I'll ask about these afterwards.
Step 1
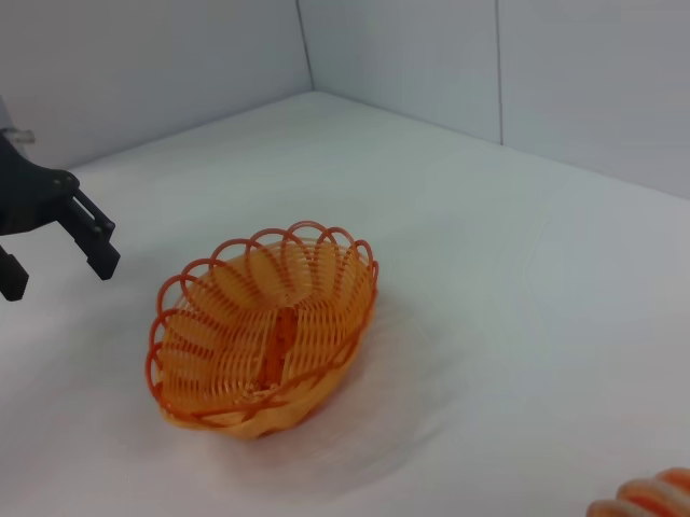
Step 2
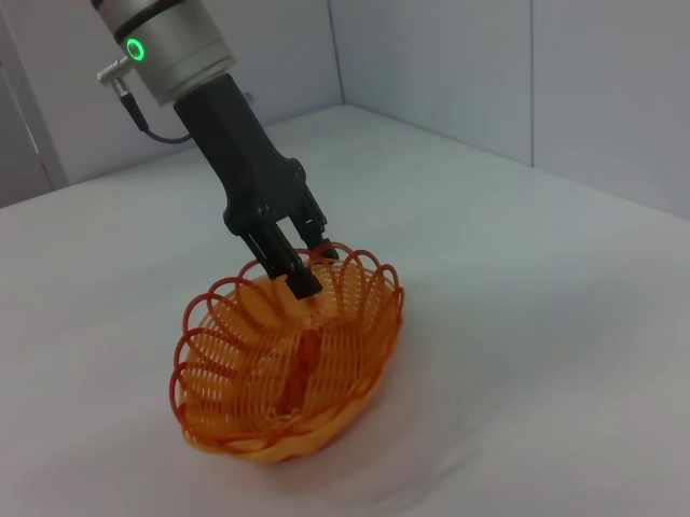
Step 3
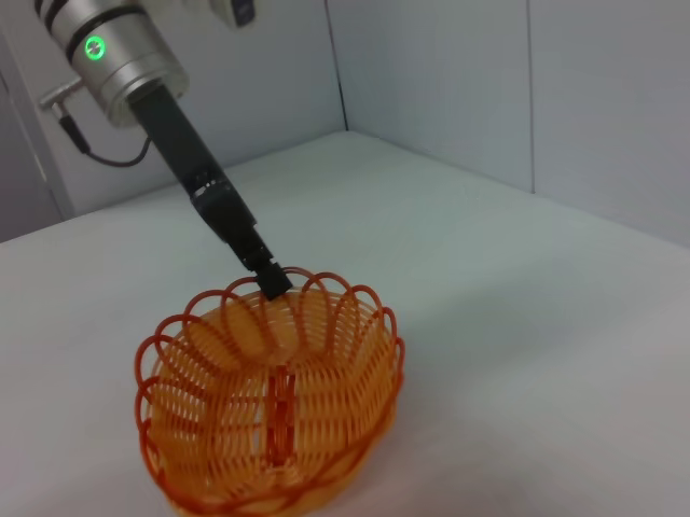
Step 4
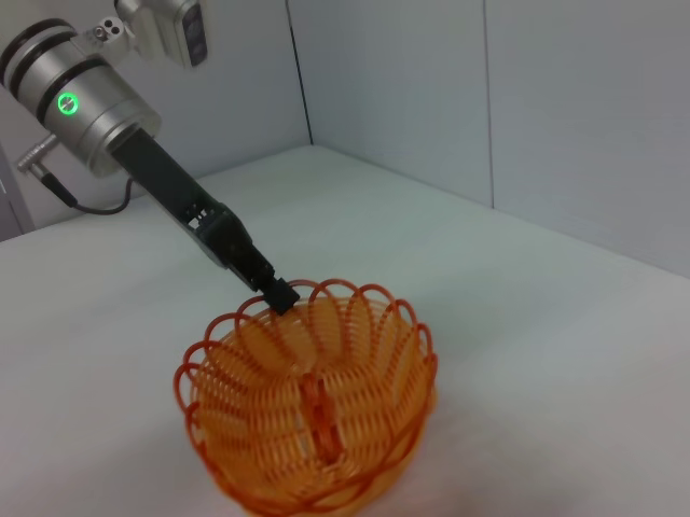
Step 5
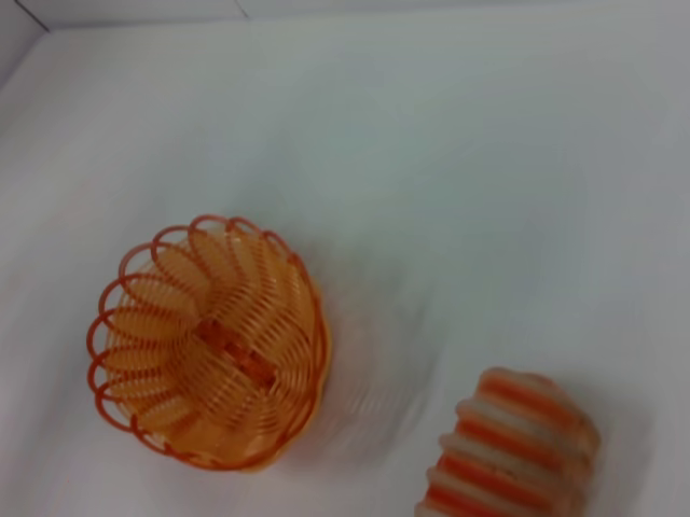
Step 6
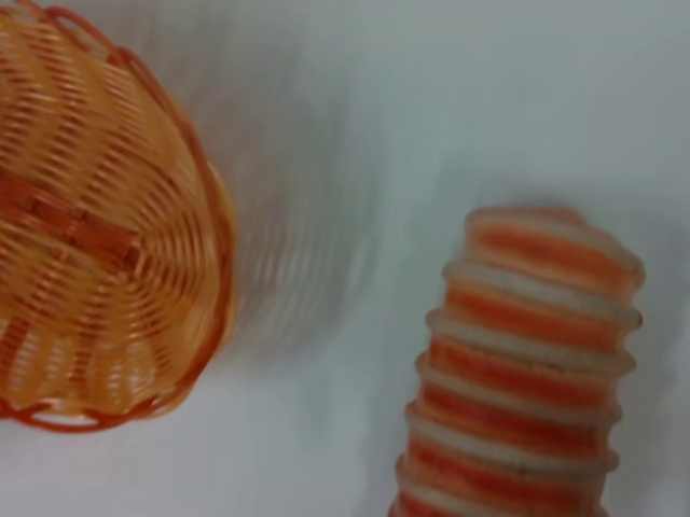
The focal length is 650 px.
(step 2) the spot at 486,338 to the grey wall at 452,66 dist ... 389 millimetres
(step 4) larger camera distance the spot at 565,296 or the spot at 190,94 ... the spot at 190,94
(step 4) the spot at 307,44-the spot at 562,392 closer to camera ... the spot at 562,392
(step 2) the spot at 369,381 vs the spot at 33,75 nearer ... the spot at 369,381
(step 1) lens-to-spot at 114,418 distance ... 390 millimetres
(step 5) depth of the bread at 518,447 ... 255 millimetres
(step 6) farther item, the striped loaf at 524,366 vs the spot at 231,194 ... the spot at 231,194
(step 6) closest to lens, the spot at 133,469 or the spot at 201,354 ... the spot at 201,354
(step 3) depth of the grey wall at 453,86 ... 706 millimetres
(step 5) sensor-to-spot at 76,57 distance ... 752 millimetres
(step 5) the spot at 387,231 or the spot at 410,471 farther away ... the spot at 387,231
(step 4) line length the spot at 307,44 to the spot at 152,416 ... 591 millimetres
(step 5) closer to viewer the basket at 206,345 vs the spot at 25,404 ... the basket at 206,345
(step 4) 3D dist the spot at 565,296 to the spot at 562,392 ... 114 millimetres
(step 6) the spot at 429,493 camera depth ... 183 millimetres
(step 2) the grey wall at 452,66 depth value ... 707 millimetres
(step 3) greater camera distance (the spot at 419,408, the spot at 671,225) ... the spot at 671,225
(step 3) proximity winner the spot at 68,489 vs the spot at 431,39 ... the spot at 68,489
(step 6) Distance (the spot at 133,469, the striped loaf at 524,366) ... 157 millimetres
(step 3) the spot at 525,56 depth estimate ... 593 millimetres
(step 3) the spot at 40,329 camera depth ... 583 millimetres
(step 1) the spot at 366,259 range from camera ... 461 millimetres
